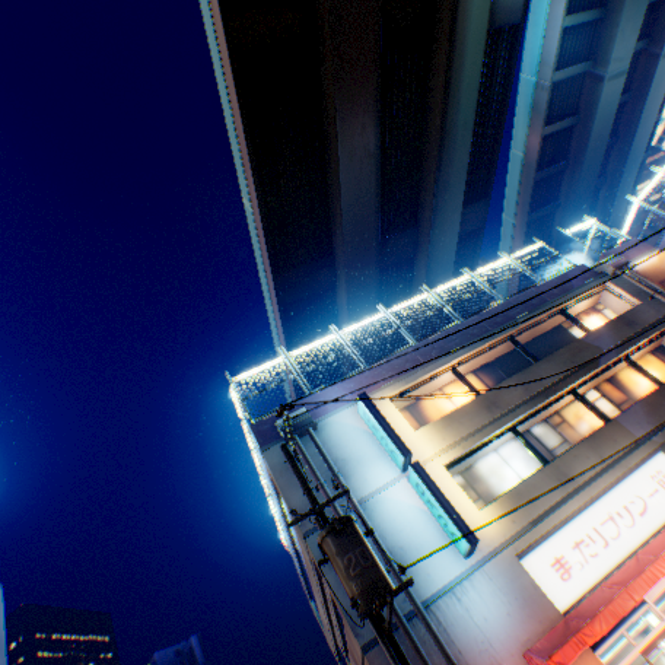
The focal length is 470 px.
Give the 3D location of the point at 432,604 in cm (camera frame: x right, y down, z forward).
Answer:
(245, 655, 1131)

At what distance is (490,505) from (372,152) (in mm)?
19069

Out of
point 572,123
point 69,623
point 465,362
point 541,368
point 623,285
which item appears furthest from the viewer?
point 69,623

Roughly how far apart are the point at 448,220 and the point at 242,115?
1548 centimetres

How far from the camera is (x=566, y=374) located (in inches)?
620

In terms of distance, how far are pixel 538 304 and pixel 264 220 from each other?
1527 centimetres

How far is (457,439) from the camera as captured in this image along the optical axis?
1434 cm

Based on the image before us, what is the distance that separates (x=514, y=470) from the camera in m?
14.6

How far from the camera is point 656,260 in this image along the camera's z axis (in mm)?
19424

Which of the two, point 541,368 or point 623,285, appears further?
point 623,285

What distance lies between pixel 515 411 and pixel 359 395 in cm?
514

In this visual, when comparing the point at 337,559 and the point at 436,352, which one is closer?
the point at 337,559

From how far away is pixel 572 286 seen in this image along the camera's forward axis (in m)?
18.9

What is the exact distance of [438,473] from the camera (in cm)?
1362

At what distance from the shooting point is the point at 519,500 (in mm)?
12846

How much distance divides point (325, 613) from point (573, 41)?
3359 cm

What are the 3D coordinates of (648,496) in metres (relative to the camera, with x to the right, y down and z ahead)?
(9.05, 4.68, 12.83)

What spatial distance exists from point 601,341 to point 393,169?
1685cm

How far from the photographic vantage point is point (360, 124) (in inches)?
927

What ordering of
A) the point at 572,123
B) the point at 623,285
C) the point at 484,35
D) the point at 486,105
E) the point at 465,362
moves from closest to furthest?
the point at 465,362
the point at 623,285
the point at 484,35
the point at 486,105
the point at 572,123

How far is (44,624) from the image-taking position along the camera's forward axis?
70.7 m

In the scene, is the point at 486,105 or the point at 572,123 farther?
the point at 572,123

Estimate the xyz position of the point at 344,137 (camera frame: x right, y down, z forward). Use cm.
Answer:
(71, -998, 2357)
